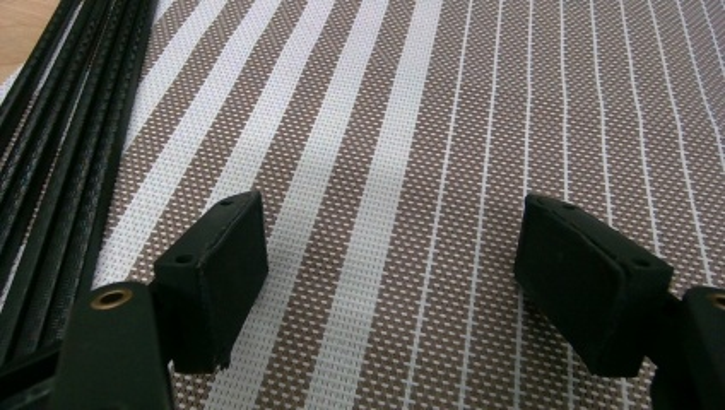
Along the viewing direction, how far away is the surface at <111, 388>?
4.5 cm, roughly.
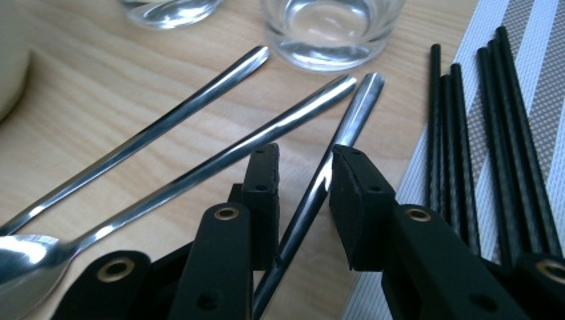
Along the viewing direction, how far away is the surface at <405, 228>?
6.4 cm, roughly.
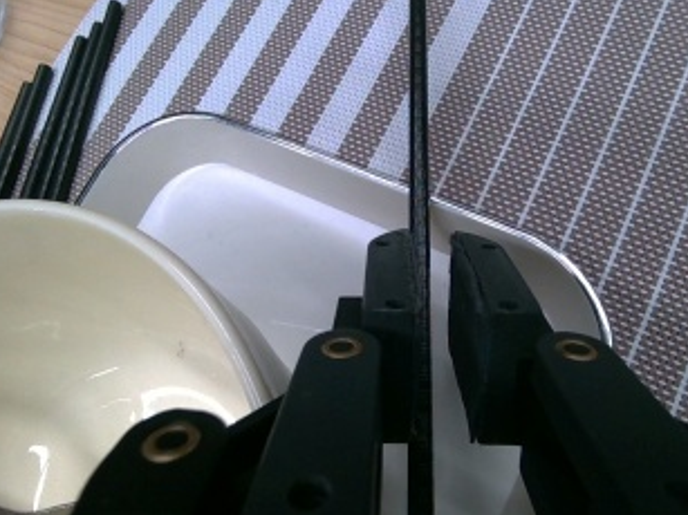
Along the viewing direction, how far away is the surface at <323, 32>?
16.9 cm, roughly.
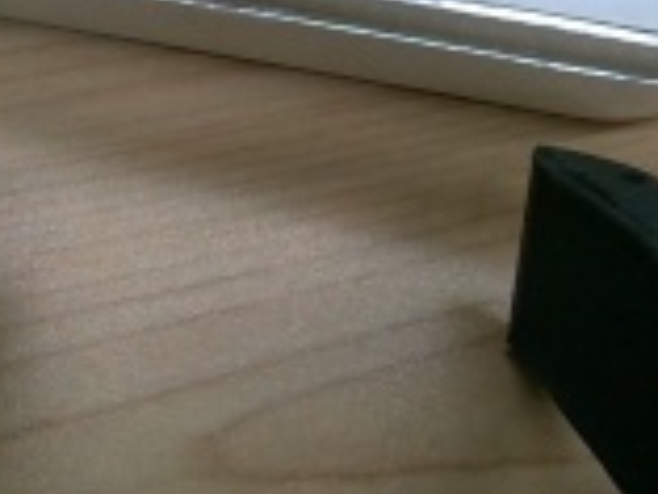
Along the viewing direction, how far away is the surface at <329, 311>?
11.9 cm, roughly.
